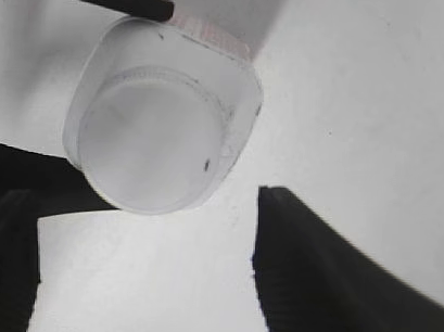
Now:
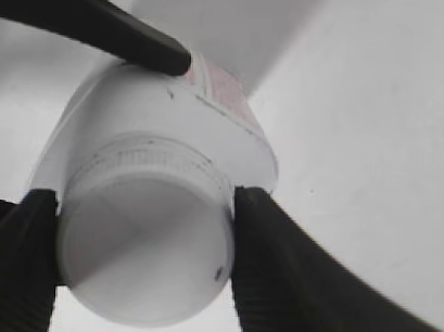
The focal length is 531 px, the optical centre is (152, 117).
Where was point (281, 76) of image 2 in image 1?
[282, 34]
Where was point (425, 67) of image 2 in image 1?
[413, 5]
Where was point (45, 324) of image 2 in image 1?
on the gripper
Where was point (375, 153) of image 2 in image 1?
[382, 93]
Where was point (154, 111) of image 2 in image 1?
[148, 53]
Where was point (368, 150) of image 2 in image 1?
[375, 90]
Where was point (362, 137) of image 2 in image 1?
[366, 79]
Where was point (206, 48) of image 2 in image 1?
[211, 19]
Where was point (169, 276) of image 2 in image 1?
[167, 170]
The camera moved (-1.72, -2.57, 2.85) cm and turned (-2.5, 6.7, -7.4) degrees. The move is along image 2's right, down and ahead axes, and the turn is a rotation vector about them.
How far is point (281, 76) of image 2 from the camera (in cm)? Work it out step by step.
In image 1: (282, 34)
Lens distortion: small
Without the rotation = (282, 34) rotated by (2.5, -6.7, 7.4) degrees = (229, 26)
Shift in x = 229 − 281 = -52 px
Pixels from centre = 229 − 152 = 77 px
Depth = (focal length × move right − pixels from centre × move ahead) ÷ shift = (531 × (-1.72) − 77 × 2.85) ÷ (-52) = (-913.32 − 219.45) ÷ (-52) = -1132.77 ÷ (-52) = 21.8 cm
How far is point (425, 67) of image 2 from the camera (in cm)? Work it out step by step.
In image 1: (413, 5)
Lens distortion: small
Without the rotation = (413, 5) rotated by (2.5, -6.7, 7.4) degrees = (355, 16)
Shift in x = 355 − 425 = -70 px
Pixels from centre = 355 − 152 = 203 px
Depth = (focal length × move right − pixels from centre × move ahead) ÷ shift = (531 × (-1.72) − 203 × 2.85) ÷ (-70) = (-913.32 − 578.55) ÷ (-70) = -1491.87 ÷ (-70) = 21.3 cm
